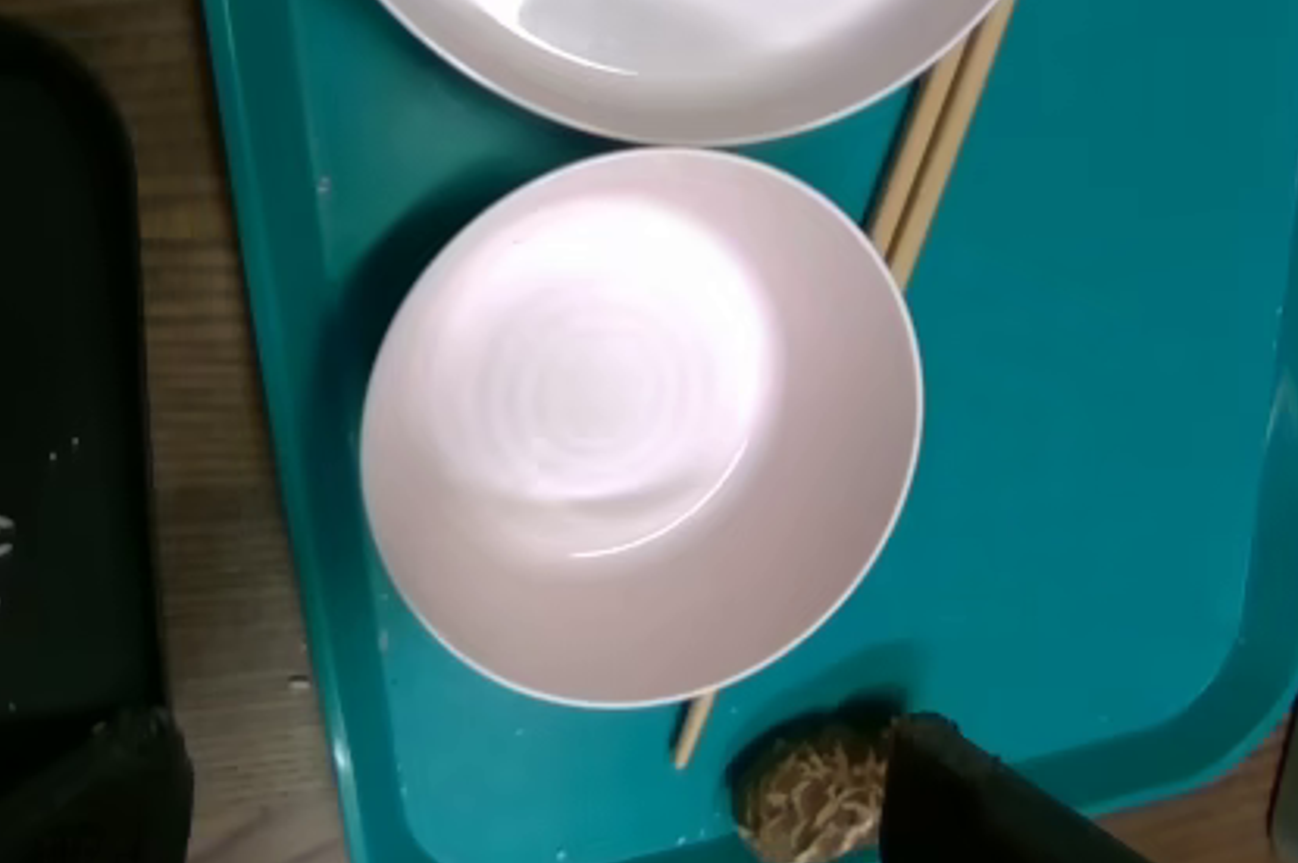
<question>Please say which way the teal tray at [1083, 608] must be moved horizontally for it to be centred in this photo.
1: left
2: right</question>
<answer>1</answer>
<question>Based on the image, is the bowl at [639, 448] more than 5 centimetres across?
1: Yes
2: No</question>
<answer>1</answer>
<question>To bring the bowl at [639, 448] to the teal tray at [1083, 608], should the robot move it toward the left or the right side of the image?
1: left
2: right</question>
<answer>2</answer>
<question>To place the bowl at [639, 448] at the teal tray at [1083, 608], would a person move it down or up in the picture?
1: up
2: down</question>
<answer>2</answer>
